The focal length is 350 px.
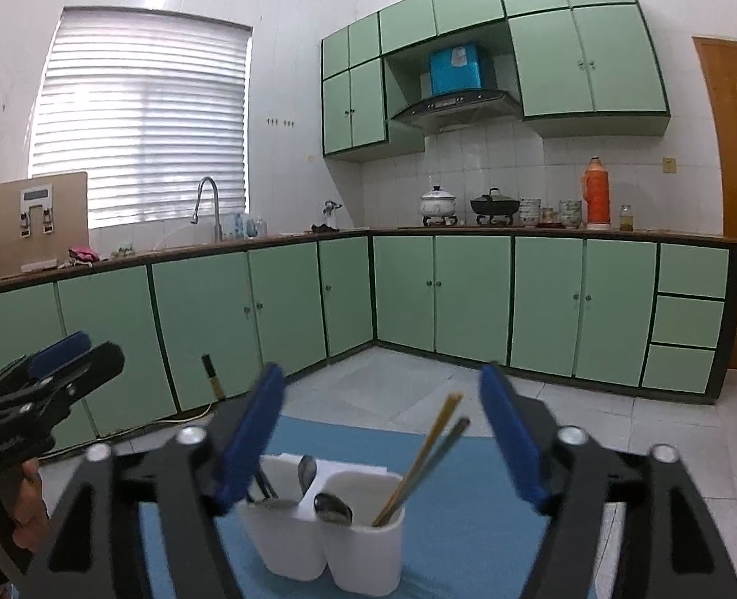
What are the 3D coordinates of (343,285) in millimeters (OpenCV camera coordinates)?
(-151, -83, 2063)

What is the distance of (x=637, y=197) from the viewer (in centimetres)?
146.2

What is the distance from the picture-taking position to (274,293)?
168.8 centimetres

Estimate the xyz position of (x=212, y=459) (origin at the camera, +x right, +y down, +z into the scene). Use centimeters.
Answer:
(-4.5, 4.6, 8.5)

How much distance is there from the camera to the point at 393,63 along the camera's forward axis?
1.991 metres

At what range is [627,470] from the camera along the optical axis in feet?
0.228

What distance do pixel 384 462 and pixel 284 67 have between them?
259.1 cm

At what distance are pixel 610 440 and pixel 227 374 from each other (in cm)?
169.2

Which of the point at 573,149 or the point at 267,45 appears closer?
the point at 573,149

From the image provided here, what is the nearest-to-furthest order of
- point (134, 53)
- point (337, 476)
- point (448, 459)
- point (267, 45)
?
point (337, 476)
point (448, 459)
point (134, 53)
point (267, 45)

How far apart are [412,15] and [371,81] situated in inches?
21.92

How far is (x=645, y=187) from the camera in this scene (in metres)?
1.414

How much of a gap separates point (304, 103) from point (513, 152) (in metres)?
1.540

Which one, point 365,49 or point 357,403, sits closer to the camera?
point 357,403

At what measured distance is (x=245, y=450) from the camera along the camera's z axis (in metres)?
0.095

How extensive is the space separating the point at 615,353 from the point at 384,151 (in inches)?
78.28

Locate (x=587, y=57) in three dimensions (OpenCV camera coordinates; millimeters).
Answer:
(1045, -1155, 1115)

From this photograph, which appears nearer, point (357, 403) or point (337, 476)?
point (337, 476)

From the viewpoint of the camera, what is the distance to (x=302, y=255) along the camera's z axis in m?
1.807

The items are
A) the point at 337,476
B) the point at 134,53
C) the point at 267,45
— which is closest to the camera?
the point at 337,476

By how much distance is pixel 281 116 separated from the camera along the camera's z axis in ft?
7.050

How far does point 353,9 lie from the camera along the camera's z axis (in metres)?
2.396

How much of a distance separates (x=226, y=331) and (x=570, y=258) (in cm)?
161.0
